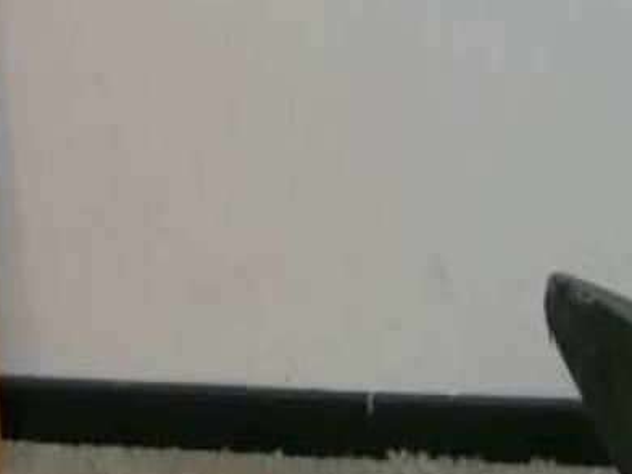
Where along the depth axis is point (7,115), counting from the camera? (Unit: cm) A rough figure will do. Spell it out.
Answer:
sixty-four centimetres
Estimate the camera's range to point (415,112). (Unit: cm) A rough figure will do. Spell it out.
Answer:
seventy centimetres
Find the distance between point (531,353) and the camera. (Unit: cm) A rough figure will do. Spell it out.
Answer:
eighty centimetres
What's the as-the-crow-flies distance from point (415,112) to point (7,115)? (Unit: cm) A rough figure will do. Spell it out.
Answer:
thirty-five centimetres
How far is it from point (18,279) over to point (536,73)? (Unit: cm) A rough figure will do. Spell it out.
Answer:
forty-seven centimetres
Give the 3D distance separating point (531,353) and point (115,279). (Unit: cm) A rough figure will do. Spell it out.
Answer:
forty centimetres
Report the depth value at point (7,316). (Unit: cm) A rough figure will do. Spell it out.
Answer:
seventy centimetres
